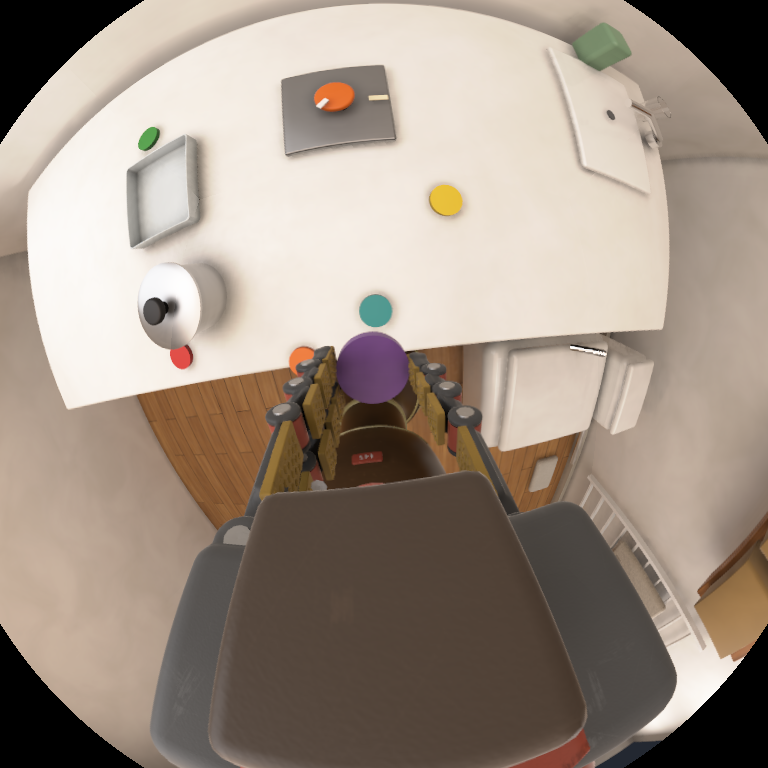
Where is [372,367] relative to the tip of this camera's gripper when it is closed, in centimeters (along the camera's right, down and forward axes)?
(-0.1, -1.0, 0.7)

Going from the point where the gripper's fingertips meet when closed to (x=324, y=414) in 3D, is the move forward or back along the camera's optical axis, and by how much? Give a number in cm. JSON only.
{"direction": "back", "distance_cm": 4.2}

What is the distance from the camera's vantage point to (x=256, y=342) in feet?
1.310

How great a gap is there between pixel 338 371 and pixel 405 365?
44mm

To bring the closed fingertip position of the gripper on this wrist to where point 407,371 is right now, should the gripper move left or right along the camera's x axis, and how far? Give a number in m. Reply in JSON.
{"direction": "right", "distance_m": 0.021}

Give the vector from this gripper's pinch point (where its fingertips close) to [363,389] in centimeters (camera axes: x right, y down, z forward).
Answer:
(-0.8, 0.4, 1.3)

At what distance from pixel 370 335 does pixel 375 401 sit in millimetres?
46

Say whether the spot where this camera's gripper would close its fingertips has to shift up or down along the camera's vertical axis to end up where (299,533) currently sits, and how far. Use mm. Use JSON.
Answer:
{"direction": "down", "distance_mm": 17}

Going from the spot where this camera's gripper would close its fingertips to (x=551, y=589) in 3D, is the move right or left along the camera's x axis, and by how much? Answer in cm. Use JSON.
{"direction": "right", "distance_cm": 3.3}

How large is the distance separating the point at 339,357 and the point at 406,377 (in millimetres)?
46

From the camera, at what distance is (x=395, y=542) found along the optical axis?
25 millimetres

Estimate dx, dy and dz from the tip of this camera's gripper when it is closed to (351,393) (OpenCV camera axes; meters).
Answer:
(-0.016, 0.007, 0.014)

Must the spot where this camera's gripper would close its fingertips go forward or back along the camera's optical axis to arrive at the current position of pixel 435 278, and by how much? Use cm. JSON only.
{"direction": "forward", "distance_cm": 21.0}

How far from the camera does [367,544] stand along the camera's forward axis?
25 mm

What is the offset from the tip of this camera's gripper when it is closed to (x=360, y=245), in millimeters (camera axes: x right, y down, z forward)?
(-27, -196, 182)

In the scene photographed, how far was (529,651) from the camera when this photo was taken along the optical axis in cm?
1.2

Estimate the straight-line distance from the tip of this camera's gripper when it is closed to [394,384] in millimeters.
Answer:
19

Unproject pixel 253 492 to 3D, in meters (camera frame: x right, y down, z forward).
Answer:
(-0.037, 0.031, 0.067)

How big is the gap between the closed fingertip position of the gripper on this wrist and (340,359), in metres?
0.027

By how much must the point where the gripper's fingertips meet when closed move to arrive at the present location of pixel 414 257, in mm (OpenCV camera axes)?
(50, -182, 195)
